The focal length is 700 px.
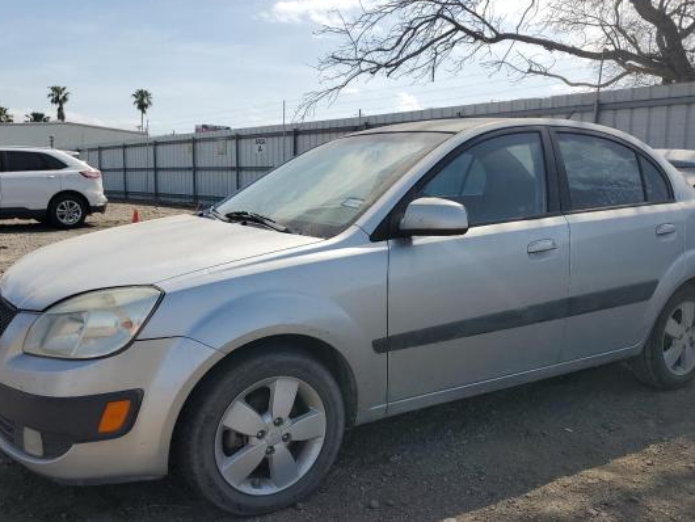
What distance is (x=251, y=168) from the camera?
19.4 metres

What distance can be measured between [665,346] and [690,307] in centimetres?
30

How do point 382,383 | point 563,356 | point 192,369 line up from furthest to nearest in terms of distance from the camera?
1. point 563,356
2. point 382,383
3. point 192,369

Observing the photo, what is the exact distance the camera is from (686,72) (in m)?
16.2

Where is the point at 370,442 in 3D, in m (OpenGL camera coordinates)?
(0.12, -0.93, -3.55)

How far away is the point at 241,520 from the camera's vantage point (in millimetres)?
2777

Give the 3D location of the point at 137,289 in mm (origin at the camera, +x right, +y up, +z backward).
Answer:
(-783, -105, -2619)

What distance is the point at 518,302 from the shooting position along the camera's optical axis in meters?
3.37

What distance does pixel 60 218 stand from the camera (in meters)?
14.0

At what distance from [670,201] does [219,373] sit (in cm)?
294

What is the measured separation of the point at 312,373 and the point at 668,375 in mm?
2491

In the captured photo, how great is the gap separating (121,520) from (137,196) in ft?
81.7

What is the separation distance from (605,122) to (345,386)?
29.3 feet

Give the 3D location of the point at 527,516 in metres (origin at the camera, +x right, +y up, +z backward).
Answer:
(0.74, -1.05, -2.83)

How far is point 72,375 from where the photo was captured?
2.48 meters

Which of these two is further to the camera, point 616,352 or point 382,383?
point 616,352

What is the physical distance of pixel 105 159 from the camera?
95.2 ft

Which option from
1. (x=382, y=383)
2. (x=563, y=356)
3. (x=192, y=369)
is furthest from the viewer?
(x=563, y=356)

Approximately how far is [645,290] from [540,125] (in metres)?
1.10

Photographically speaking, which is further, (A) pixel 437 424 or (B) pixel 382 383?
(A) pixel 437 424

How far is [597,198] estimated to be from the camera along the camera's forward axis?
12.6ft

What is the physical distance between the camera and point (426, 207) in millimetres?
2962

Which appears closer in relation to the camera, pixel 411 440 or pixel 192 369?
pixel 192 369
